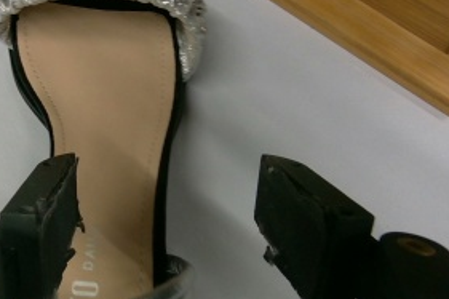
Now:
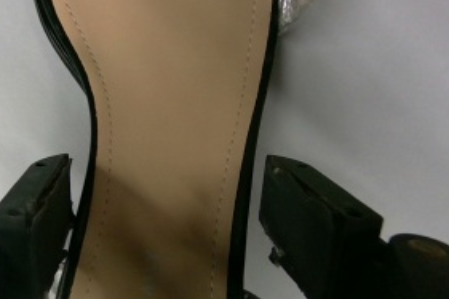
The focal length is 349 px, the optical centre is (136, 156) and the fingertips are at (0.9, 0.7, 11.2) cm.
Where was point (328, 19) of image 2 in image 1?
[222, 71]
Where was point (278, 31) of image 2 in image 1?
[183, 78]
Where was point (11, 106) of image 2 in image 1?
out of view
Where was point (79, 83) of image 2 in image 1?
[42, 123]
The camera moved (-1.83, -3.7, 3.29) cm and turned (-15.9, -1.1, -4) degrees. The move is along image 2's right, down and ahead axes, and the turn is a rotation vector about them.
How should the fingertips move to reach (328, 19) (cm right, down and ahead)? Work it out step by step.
Same point in image 1: (222, 71)
Lens distortion: small
Without the rotation = (222, 71) rotated by (15.9, 1.1, 4) degrees = (250, -35)
Parallax in x = 250 - 328 = -78 px
Pixels from centre = 250 - 136 = 114 px
Depth = (focal length * move right - pixels from centre * move ahead) / parallax = (349 * (-1.83) - 114 * 3.29) / (-78) = (-638.67 - 375.06) / (-78) = -1013.73 / (-78) = 13.0 cm
Right of the camera = (x - centre x) * depth / focal length = (328 - 136) * 13.0 / 349 = 7.2 cm
Down from the camera = (y - centre y) * depth / focal length = (19 - 156) * 13.0 / 349 = -5.1 cm
Offset = (right, down, depth) - fingertips = (7.2, -5.1, 13.0) - (0.9, 0.7, 11.2) = (6.3, -5.8, 1.8) cm
Between the fingers? no
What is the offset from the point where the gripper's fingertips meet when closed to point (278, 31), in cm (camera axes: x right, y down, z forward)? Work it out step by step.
Same point in image 1: (183, 78)
Lens distortion: small
Without the rotation = (183, 78) rotated by (15.9, 1.1, 4) degrees = (205, -29)
Parallax in x = 205 - 278 = -73 px
Pixels from centre = 205 - 136 = 69 px
Depth = (focal length * move right - pixels from centre * move ahead) / parallax = (349 * (-1.83) - 69 * 3.29) / (-73) = (-638.67 - 227.01) / (-73) = -865.68 / (-73) = 11.9 cm
Right of the camera = (x - centre x) * depth / focal length = (278 - 136) * 11.9 / 349 = 4.8 cm
Down from the camera = (y - centre y) * depth / focal length = (31 - 156) * 11.9 / 349 = -4.3 cm
Offset = (right, down, depth) - fingertips = (4.8, -4.3, 11.9) - (0.9, 0.7, 11.2) = (3.9, -5.0, 0.7) cm
Between the fingers? no
